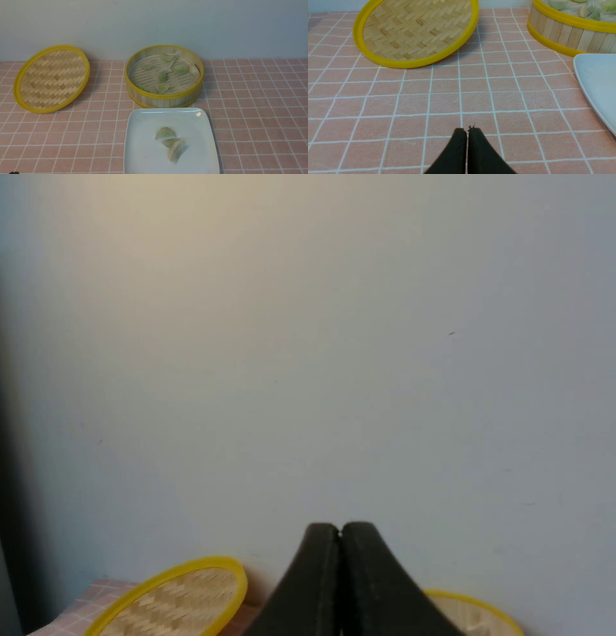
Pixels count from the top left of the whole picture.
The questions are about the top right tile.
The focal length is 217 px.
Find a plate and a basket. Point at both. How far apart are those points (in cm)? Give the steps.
Plate: at (596, 82), depth ≈ 35.1 cm
Basket: at (567, 33), depth ≈ 39.8 cm
Gap across the image ≈ 9.3 cm
Depth gap = 39.8 − 35.1 = 4.7 cm
Distance = √(gap across the image² + depth gap²) = √(9.3² + 4.7²) = 10.4 cm
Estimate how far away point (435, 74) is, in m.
0.378
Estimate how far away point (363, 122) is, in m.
0.300
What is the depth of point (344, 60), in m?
0.410
